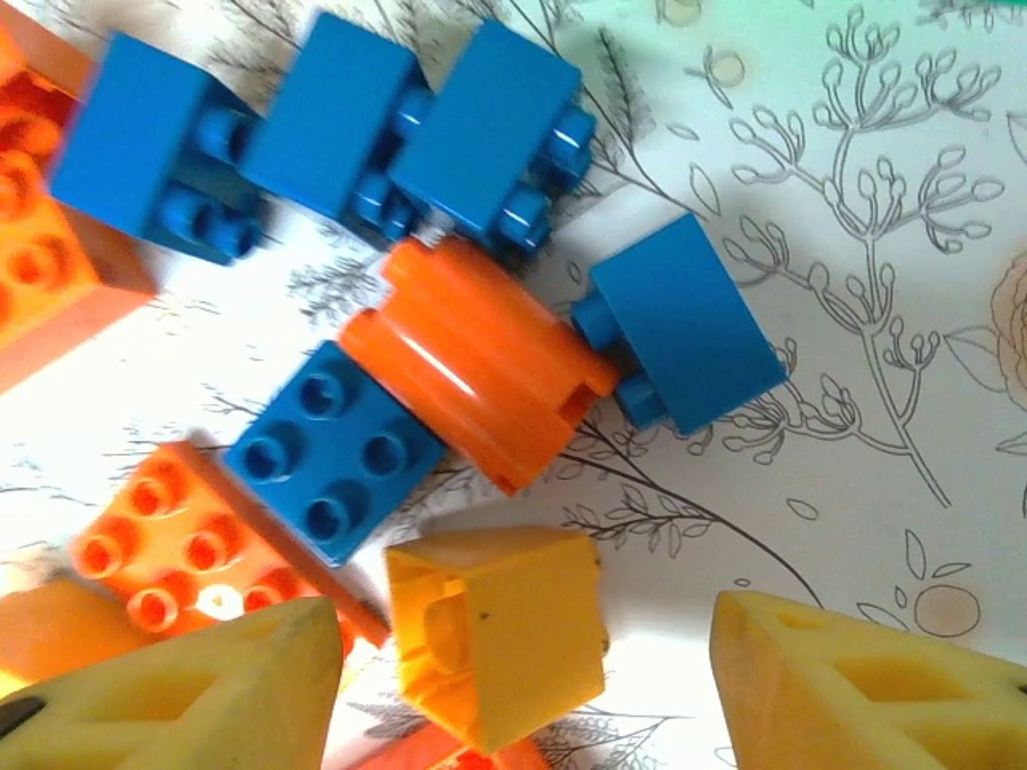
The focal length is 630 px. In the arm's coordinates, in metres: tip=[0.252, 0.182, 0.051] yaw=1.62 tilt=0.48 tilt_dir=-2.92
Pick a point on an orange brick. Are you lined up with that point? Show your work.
Orange brick: at (493, 372)
Where the gripper would land: (533, 589)
Gap right in the image ≈ -0.006 m
Gap up in the image ≈ 0.038 m
Image right, in the arm's axes = (cos(yaw), sin(yaw)) = (cos(1.62), sin(1.62)) = (-0.049, 0.999)
Image up, in the arm's axes = (-sin(yaw), cos(yaw)) = (-0.999, -0.049)
Move = gap right * image right + gap up * image up = -0.006 * (-0.049, 0.999) + 0.038 * (-0.999, -0.049) = (-0.038, -0.008) m
Goal = tip + move = (0.252, 0.182) + (-0.038, -0.008) = (0.214, 0.174) m
Length of the move = sqrt((-0.038)^2 + (-0.008)^2) = 0.039 m
Lined up (within 0.02 m)? 0.039 >= 0.02, so no
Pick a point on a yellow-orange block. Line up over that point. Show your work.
Yellow-orange block: at (501, 634)
Where the gripper would land: (533, 589)
Gap right in the image ≈ -0.005 m
Gap up in the image ≈ -0.007 m
Image right, in the arm's axes = (cos(yaw), sin(yaw)) = (cos(1.62), sin(1.62)) = (-0.049, 0.999)
Image up, in the arm's axes = (-sin(yaw), cos(yaw)) = (-0.999, -0.049)
Move = gap right * image right + gap up * image up = -0.005 * (-0.049, 0.999) + (-0.007) * (-0.999, -0.049) = (0.007, -0.005) m
Goal = tip + move = (0.252, 0.182) + (0.007, -0.005) = (0.259, 0.177) m
Length of the move = sqrt(0.007^2 + (-0.005)^2) = 0.009 m
Already lined up (within 0.02 m)? 0.009 < 0.02, so yes
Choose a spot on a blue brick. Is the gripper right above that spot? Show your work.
Blue brick: at (332, 456)
Where the gripper would land: (533, 589)
Gap right in the image ≈ -0.038 m
Gap up in the image ≈ 0.024 m
Image right, in the arm's axes = (cos(yaw), sin(yaw)) = (cos(1.62), sin(1.62)) = (-0.049, 0.999)
Image up, in the arm's axes = (-sin(yaw), cos(yaw)) = (-0.999, -0.049)
Move = gap right * image right + gap up * image up = -0.038 * (-0.049, 0.999) + 0.024 * (-0.999, -0.049) = (-0.022, -0.039) m
Goal = tip + move = (0.252, 0.182) + (-0.022, -0.039) = (0.230, 0.143) m
Length of the move = sqrt((-0.022)^2 + (-0.039)^2) = 0.045 m
Lined up (within 0.02 m)? 0.045 >= 0.02, so no
